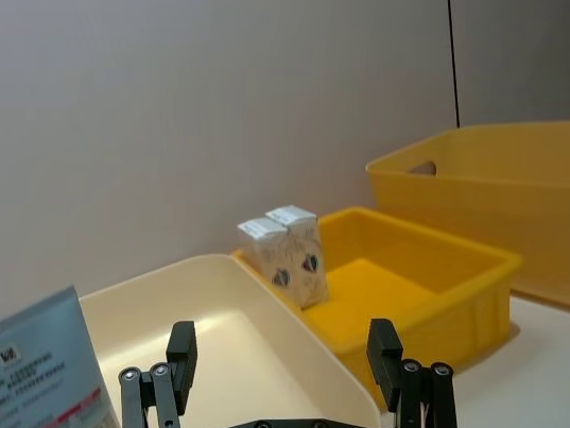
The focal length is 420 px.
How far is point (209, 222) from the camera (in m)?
0.483
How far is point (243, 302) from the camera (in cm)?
44.4
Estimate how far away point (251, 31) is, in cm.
44.1
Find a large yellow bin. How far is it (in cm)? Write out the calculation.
Position in the image: (437, 284)
Edges: (329, 293), (497, 345)
Size in pixels = sqrt((497 - 329)**2 + (345 - 293)**2) = 176 px
Physical size ~ 18.2 cm
Depth = focal length * physical size / size in pixels = 420 * 18.2 / 176 = 43.4 cm
